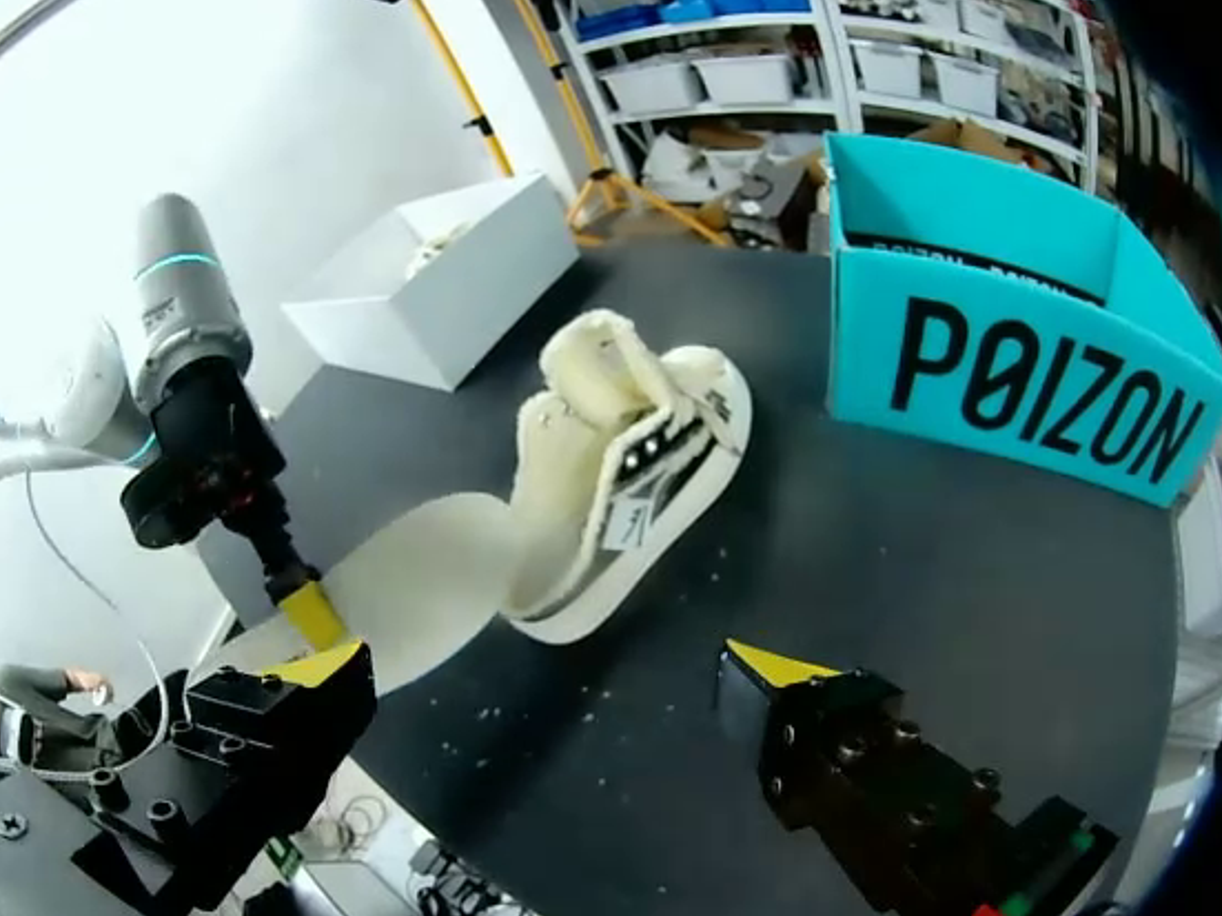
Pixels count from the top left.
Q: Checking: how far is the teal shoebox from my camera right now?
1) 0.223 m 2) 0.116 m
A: 1
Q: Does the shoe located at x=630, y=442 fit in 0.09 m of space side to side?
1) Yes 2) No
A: 2
